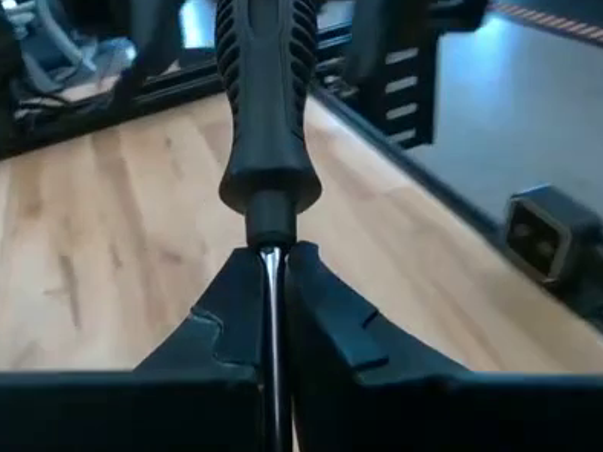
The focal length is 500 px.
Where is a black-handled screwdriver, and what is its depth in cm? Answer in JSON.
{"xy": [265, 9], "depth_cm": 13.2}
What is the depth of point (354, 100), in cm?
71.4
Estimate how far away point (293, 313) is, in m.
0.084
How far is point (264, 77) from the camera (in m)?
0.120
